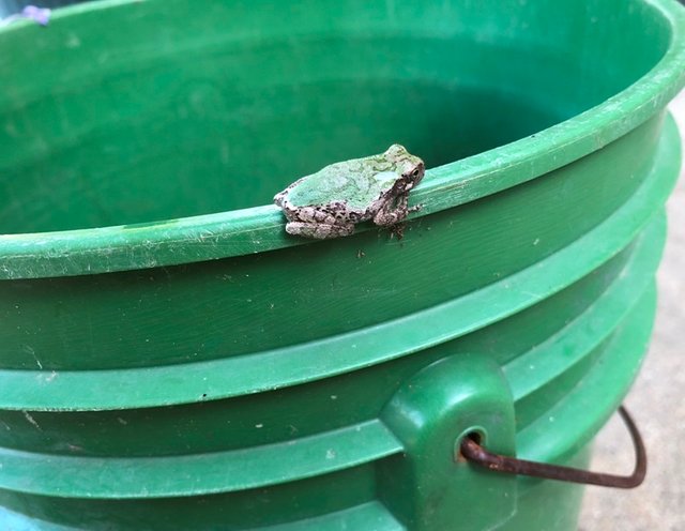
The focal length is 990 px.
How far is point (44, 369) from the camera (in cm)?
31.4
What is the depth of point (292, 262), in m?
0.297
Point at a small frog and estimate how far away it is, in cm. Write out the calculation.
Pixel: (352, 195)
Edge pixels: (286, 216), (424, 170)
Span in pixels = sqrt((424 - 286)^2 + (216 - 170)^2) = 145 px
Real span: about 4.4 cm
Distance from the camera = focal length * real span / span in pixels = 990 * 4.4 / 145 = 30.0 cm
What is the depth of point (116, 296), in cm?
29.6
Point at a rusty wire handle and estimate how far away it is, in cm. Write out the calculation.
Pixel: (557, 470)
Edge pixels: (462, 453), (644, 464)
Span in pixels = sqrt((644 - 462)^2 + (464 - 453)^2) = 182 px
Real span: about 6.3 cm
Distance from the camera = focal length * real span / span in pixels = 990 * 6.3 / 182 = 34.3 cm
